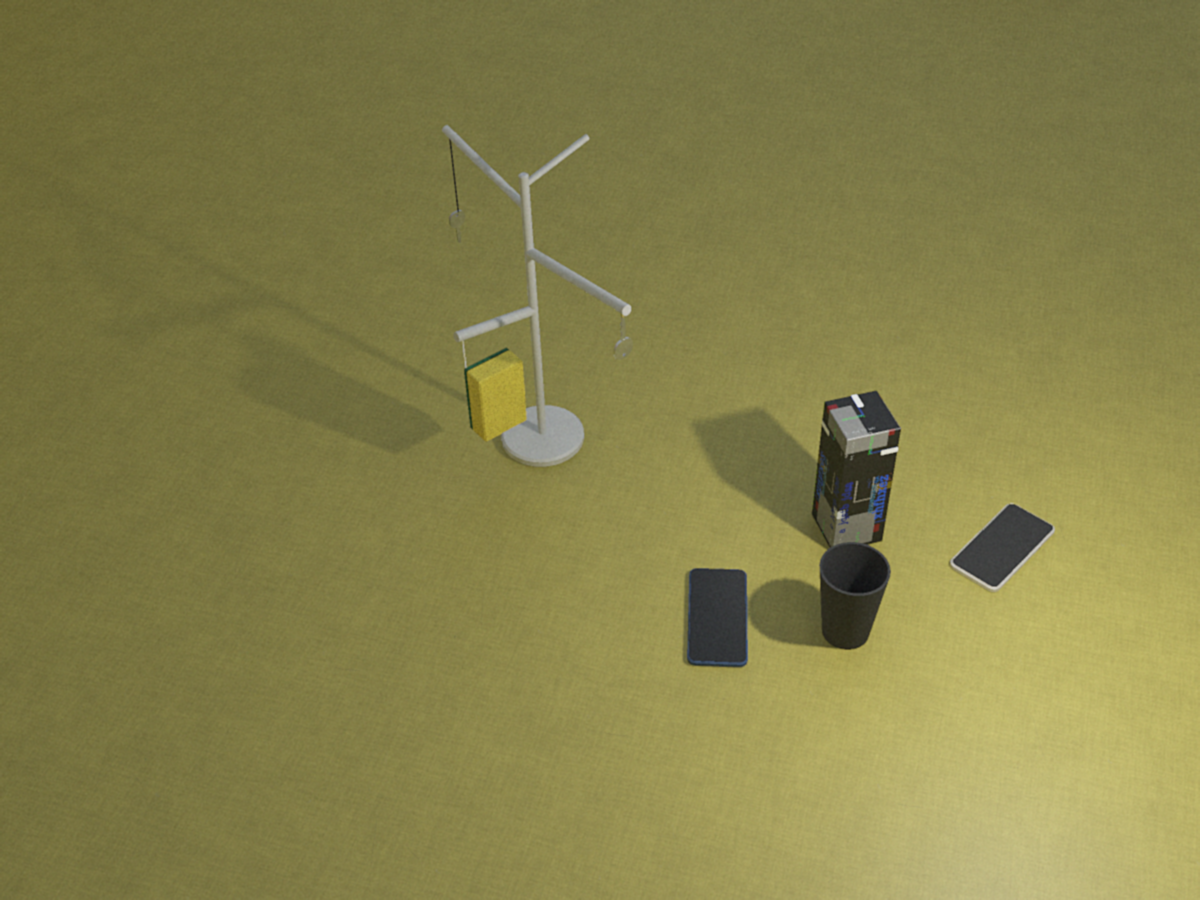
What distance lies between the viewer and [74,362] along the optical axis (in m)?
2.082

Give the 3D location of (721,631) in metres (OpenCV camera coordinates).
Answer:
(0.143, 0.214, 1.687)

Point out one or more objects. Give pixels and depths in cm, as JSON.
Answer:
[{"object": "phone", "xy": [717, 618], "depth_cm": 170.1}, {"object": "sponge", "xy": [495, 394], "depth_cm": 177.1}]

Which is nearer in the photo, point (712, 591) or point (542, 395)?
point (712, 591)

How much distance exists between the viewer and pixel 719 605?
1715 millimetres

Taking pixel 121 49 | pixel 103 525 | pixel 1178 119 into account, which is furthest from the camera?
pixel 121 49

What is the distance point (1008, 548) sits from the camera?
176.8 centimetres

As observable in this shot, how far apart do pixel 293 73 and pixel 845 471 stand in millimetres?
1493

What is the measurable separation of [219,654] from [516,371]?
1.612 feet

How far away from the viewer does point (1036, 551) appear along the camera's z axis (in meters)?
1.772

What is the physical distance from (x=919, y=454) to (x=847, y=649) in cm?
35.0

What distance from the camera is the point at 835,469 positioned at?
170.4 centimetres

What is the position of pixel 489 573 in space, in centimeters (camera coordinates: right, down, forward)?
(-13.7, 15.3, 177.1)

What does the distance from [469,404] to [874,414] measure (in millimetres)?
500

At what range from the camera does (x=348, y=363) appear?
2065 mm

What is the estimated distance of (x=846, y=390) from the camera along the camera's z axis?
1.996 m

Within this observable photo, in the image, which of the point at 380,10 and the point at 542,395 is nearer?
the point at 542,395

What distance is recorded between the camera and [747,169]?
7.861 ft
